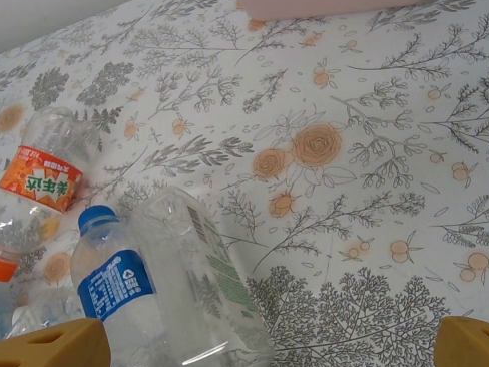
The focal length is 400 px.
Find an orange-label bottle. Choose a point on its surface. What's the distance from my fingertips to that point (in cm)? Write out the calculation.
Where the fingertips would meet: pixel (272, 337), depth ≈ 9.4 cm
Orange-label bottle: pixel (42, 178), depth ≈ 33.6 cm
Ahead = object depth - fingertip depth = 33.6 - 9.4 = 24.2 cm
Right of the fingertips ≈ -19.5 cm
Down from the fingertips ≈ -4.7 cm
Total distance = √(ahead² + right² + down²) = √(24.2² + (-19.5)² + (-4.7)²) = 31.4 cm
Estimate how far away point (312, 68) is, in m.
0.348
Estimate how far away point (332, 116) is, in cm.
32.2
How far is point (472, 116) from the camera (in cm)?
28.2
